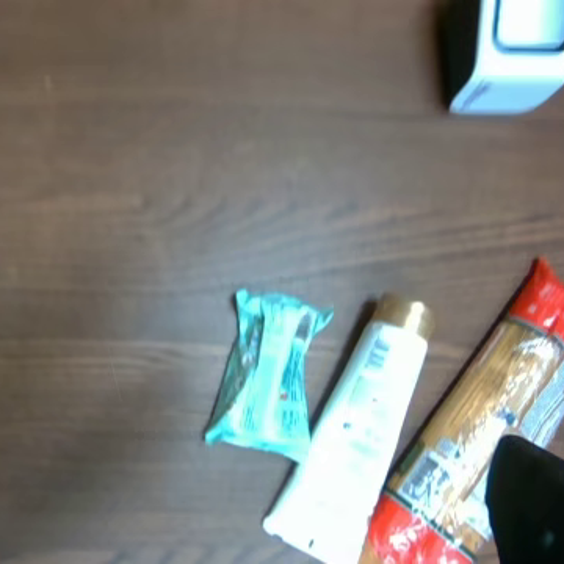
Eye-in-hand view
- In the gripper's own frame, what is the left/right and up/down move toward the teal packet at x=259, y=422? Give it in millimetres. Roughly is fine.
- Go 37 mm to the right and 193 mm down.
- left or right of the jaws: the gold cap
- Confirmed: right.
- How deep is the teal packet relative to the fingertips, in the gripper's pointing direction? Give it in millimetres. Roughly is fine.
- The teal packet is 231 mm ahead.
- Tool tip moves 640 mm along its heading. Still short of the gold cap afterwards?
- no
